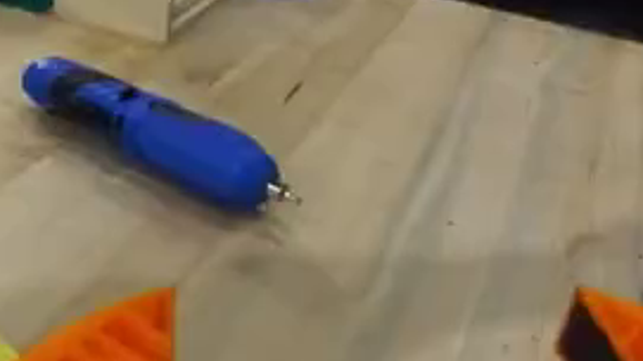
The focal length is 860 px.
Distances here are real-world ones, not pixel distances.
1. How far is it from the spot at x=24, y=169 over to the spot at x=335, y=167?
20.8 cm.
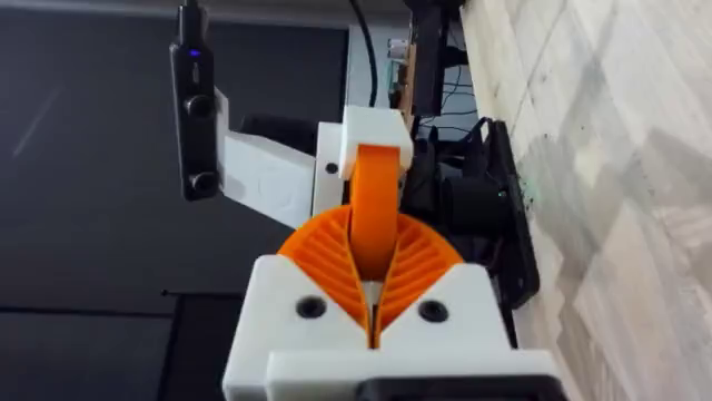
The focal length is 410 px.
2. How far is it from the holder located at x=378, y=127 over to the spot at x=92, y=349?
230.2 cm.
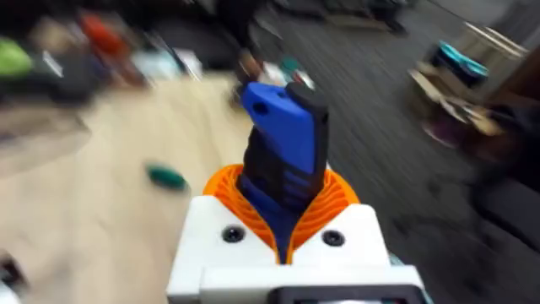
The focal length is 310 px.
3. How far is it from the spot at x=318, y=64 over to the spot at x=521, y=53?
171.3 cm.
